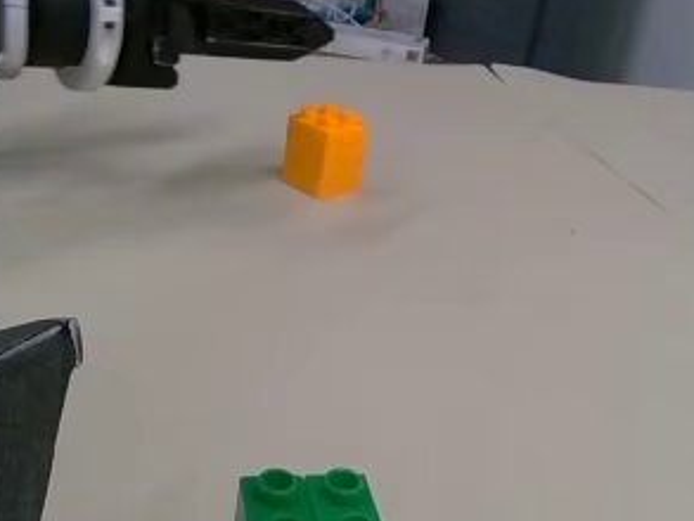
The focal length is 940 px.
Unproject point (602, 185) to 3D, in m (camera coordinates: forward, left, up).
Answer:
(0.563, -0.154, 0.045)

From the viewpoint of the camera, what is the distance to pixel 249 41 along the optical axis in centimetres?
44.4

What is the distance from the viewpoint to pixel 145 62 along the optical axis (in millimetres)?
420

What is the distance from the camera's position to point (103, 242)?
40.6cm

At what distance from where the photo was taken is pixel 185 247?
0.411m

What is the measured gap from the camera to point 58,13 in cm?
38.4

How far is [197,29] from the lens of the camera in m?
0.426

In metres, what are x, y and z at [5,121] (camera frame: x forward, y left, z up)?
(0.515, 0.186, 0.076)

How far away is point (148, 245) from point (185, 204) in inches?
1.87

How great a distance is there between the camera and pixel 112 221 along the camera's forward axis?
16.69 inches

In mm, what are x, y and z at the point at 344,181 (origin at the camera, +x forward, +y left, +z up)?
(488, 1, 41)

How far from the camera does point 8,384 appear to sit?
0.082 metres

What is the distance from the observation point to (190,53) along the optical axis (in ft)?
1.404
